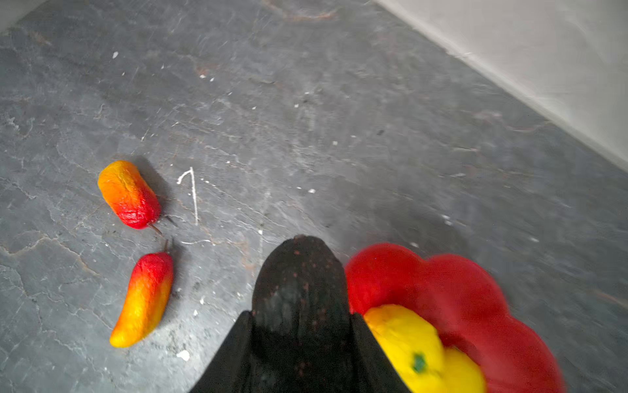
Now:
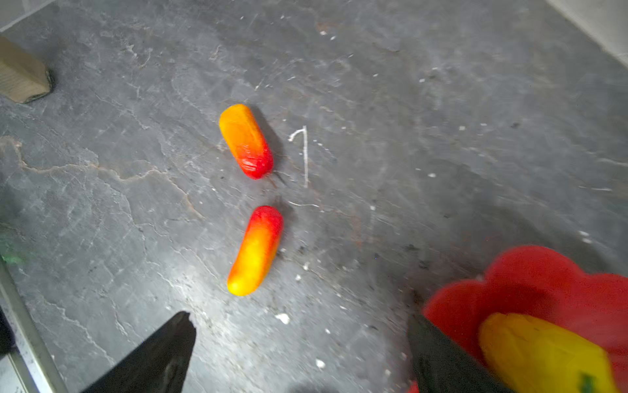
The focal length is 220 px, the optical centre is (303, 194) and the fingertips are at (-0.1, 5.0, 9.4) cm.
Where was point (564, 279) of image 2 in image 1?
[409, 268]
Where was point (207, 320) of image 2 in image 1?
[109, 374]
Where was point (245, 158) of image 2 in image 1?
[123, 213]
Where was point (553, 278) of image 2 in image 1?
[400, 269]
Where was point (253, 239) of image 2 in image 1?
[134, 290]
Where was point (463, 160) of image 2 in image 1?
[339, 172]
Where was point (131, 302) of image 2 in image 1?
[29, 375]
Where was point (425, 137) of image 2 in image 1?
[303, 157]
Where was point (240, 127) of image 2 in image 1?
[114, 185]
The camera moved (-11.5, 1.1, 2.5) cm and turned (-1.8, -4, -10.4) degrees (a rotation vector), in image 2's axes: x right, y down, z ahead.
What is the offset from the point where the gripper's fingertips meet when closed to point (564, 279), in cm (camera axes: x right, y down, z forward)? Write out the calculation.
Match in image 1: (409, 268)
Lens distortion: small
With the camera's turn undone = (409, 268) rotated by (1.8, 4, 10.4) degrees = (412, 282)
Parallax in x = 412 − 564 = -152 px
Pixels from centre = 412 − 303 = 109 px
Depth = (focal length × move right − pixels from centre × move ahead) ÷ parallax = (220 × (-11.5) − 109 × 2.5) ÷ (-152) = (-2530 − 272.5) ÷ (-152) = -2802.5 ÷ (-152) = 18.4 cm
Right of the camera ≈ 21.9 cm
Down from the camera ≈ 6.6 cm
Offset = (right, down, depth) − fingertips = (21.9, 6.6, 18.4) − (-0.1, 5.0, 9.4) = (22.0, 1.6, 9.0) cm
Would closing now pinch that exact spot? no
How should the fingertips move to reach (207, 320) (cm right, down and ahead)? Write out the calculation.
Match in image 1: (109, 374)
Lens distortion: small
With the camera's turn undone = (109, 374) rotated by (1.8, 4, 10.4) degrees = (113, 319)
Parallax in x = 113 − 207 = -94 px
Pixels from centre = 113 − 303 = -190 px
Depth = (focal length × move right − pixels from centre × move ahead) ÷ parallax = (220 × (-11.5) − (-190) × 2.5) ÷ (-94) = (-2530 − (-475)) ÷ (-94) = -2055 ÷ (-94) = 21.9 cm
Right of the camera ≈ -9.5 cm
Down from the camera ≈ 11.7 cm
Offset = (right, down, depth) − fingertips = (-9.5, 11.7, 21.9) − (-0.1, 5.0, 9.4) = (-9.4, 6.7, 12.5) cm
Would closing now pinch that exact spot? no
